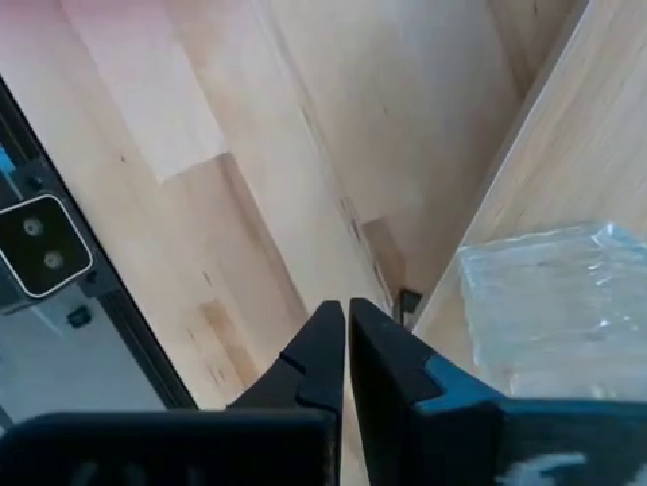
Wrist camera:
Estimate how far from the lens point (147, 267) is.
23.9 centimetres
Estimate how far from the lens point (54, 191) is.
22.2 centimetres
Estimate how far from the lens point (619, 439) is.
3.6 centimetres
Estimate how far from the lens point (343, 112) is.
19.4 centimetres
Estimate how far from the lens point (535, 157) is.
14.7 centimetres
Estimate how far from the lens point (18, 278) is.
18.7 centimetres
